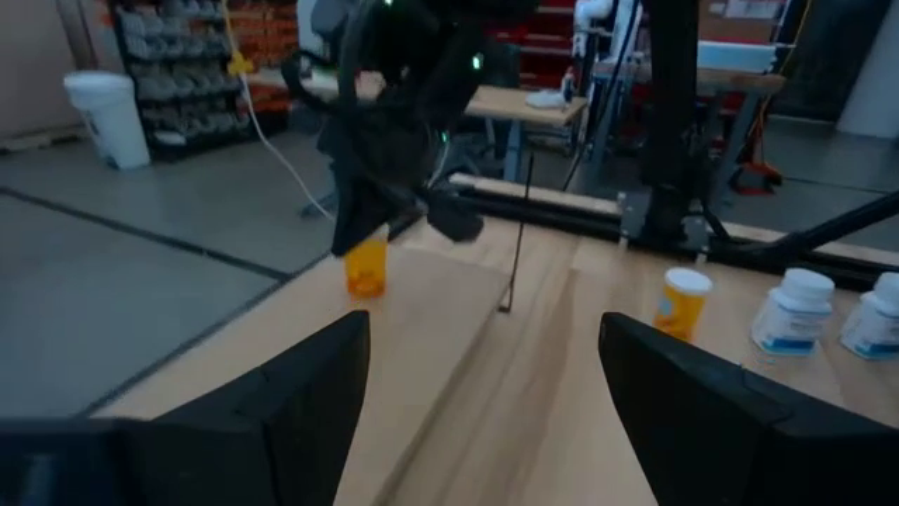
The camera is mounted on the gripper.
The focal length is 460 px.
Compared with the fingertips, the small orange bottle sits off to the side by 9.2 centimeters left.
